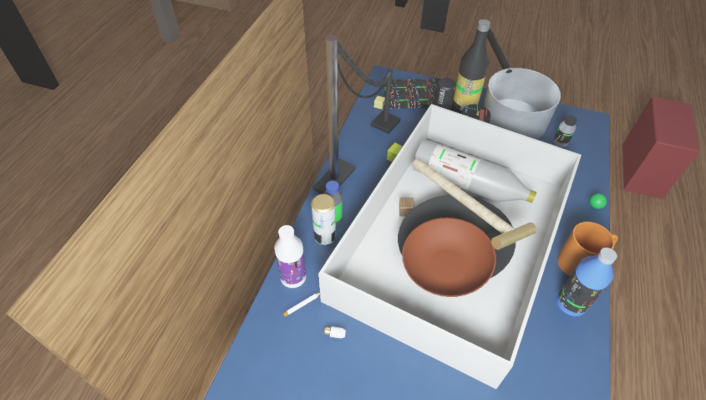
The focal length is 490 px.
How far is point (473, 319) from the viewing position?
1052 mm

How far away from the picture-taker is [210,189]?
50.70 inches

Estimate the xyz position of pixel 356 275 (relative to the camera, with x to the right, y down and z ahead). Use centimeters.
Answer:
(0.8, 17.3, 111.6)

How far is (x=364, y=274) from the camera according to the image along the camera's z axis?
1.119 meters

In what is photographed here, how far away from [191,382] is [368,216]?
81.3 cm

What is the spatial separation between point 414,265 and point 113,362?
0.687 metres

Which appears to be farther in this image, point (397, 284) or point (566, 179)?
point (566, 179)

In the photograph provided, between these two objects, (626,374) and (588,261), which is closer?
(588,261)

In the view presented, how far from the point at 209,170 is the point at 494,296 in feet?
2.497

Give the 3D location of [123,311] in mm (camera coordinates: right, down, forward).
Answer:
(-493, 240, 1048)

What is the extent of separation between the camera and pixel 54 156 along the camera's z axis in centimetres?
227.8

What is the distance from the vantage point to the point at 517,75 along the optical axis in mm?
1456

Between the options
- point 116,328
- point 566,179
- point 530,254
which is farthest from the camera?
point 566,179

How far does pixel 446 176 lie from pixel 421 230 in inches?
9.34

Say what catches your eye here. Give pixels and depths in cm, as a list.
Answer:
- block (405, 206): 120.3 cm
- bottle (565, 131): 135.2 cm
- plug (335, 332): 101.1 cm
- can (444, 93): 135.6 cm

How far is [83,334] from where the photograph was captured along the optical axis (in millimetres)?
943

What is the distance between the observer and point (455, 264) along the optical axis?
3.419ft

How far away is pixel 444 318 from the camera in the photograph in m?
1.052
